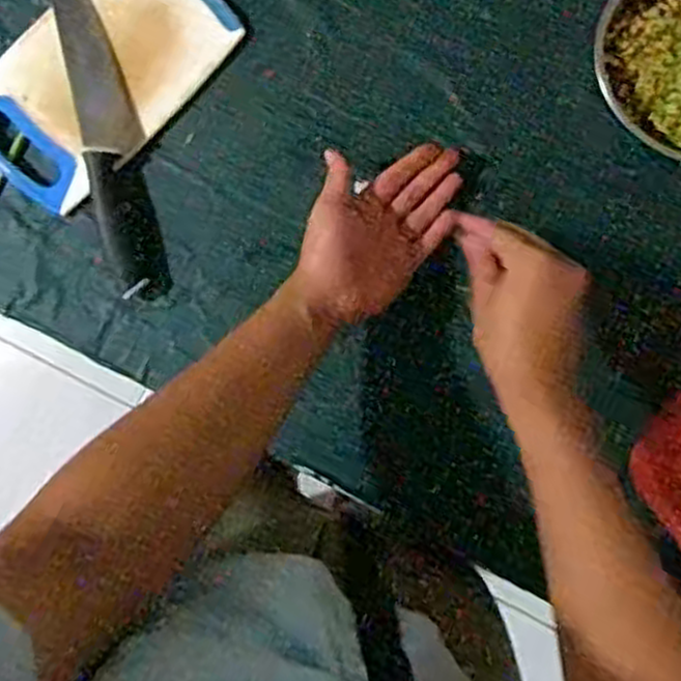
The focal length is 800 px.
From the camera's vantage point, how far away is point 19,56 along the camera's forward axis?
66.6 cm

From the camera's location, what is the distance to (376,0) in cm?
68.9

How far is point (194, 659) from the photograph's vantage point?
441 mm

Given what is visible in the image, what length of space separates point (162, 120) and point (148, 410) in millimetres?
291

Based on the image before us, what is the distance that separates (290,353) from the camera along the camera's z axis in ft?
1.891

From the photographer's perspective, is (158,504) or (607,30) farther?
(607,30)

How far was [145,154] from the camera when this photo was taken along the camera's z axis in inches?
27.02

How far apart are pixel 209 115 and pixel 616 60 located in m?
0.360

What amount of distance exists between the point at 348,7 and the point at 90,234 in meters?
0.307

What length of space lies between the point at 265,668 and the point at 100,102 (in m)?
0.454

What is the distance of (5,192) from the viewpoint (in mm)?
687

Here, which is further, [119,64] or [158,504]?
[119,64]

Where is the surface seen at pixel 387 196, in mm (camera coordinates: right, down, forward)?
(37, -119, 643)

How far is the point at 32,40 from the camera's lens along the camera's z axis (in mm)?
663

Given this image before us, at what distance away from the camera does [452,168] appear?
65.5 centimetres

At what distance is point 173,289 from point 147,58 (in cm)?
20.3

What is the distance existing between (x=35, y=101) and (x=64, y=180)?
0.244ft

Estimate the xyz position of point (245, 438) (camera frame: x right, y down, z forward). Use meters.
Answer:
(-0.062, 0.058, 0.546)

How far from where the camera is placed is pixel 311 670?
1.522ft

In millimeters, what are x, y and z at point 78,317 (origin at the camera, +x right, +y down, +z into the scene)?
(-223, -24, 692)
